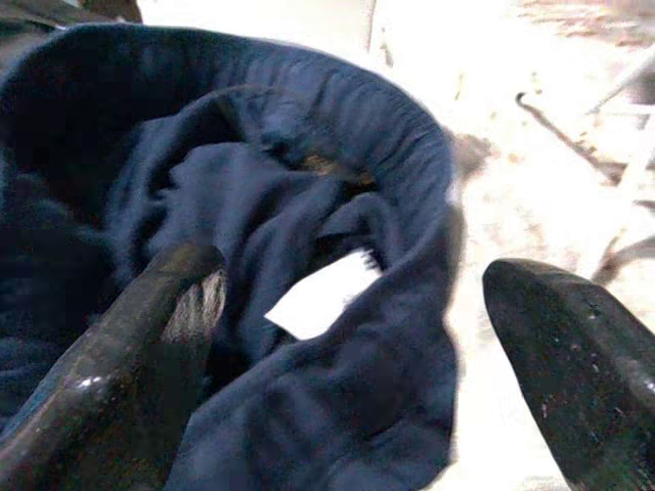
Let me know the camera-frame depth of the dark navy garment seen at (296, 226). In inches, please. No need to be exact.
7 in.
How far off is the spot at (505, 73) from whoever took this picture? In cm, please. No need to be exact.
104 cm.
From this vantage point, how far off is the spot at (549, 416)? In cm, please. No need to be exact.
8 cm.
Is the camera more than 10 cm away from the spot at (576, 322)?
No.
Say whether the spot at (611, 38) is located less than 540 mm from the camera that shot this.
No.
